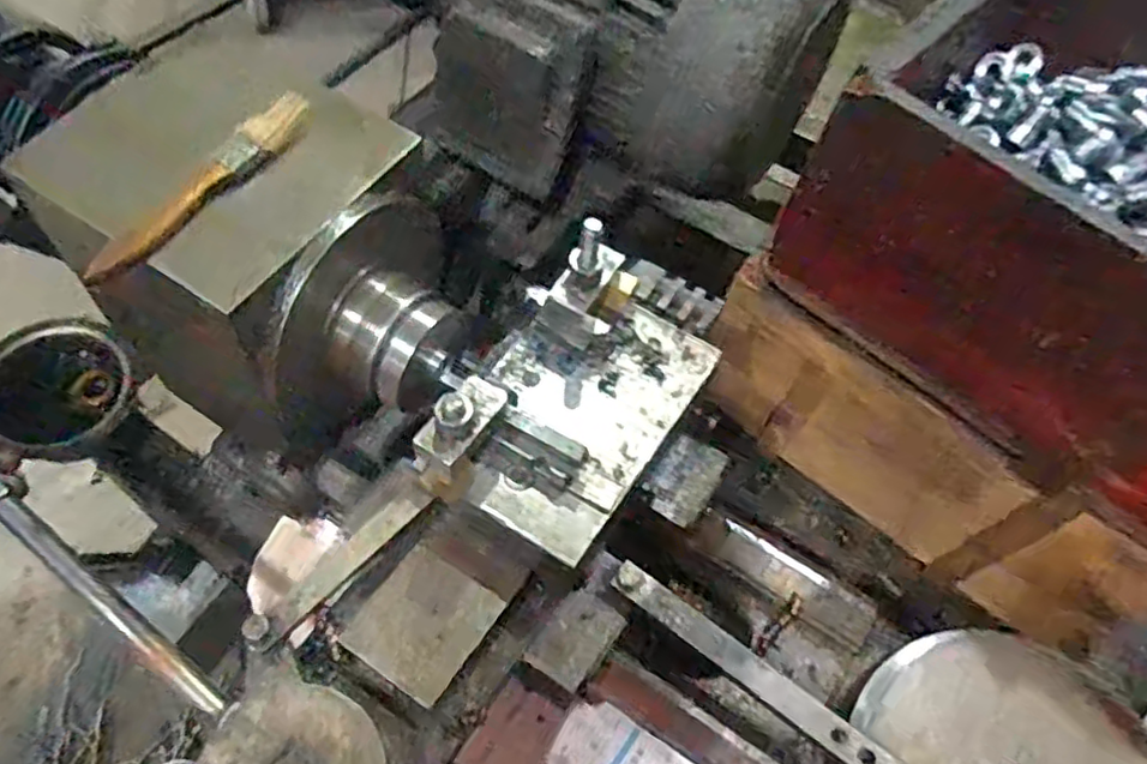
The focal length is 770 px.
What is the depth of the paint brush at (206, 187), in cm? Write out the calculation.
Edges: (82, 282), (307, 103)
Actual size parallel to the image plane ≈ 15.0 cm
Apparent size = √((307 − 82)² + (282 − 103)²) = 288 px
Depth = focal length × actual size ÷ apparent size = 770 × 15.0 ÷ 288 = 40.1 cm
